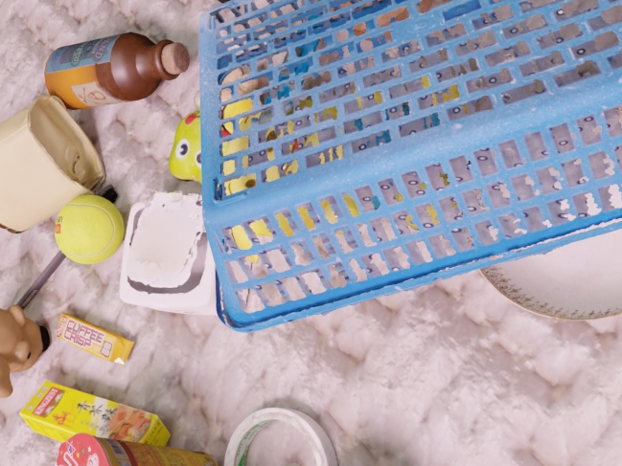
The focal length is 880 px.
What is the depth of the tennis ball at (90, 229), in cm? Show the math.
Edge pixels: (54, 230), (125, 230)
True size: about 6.8 cm
Size in pixels = 125 - 54 = 71 px
Distance from the camera = focal length * true size / size in pixels = 880 * 6.8 / 71 = 84.3 cm
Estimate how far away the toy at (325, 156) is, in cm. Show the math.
Edge pixels: (238, 93), (459, 93)
True size: about 17.0 cm
Size in pixels = 459 - 238 = 221 px
Distance from the camera = focal length * true size / size in pixels = 880 * 17.0 / 221 = 67.7 cm
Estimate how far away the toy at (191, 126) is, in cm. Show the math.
Edge pixels: (230, 72), (229, 195)
True size: about 11.0 cm
Size in pixels = sqrt((230 - 229)^2 + (195 - 72)^2) = 123 px
Distance from the camera = focal length * true size / size in pixels = 880 * 11.0 / 123 = 78.7 cm
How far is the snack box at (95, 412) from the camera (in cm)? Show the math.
Edge pixels: (26, 403), (166, 446)
True size: about 12.9 cm
Size in pixels = sqrt((166 - 26)^2 + (446 - 403)^2) = 146 px
Distance from the camera = focal length * true size / size in pixels = 880 * 12.9 / 146 = 77.8 cm
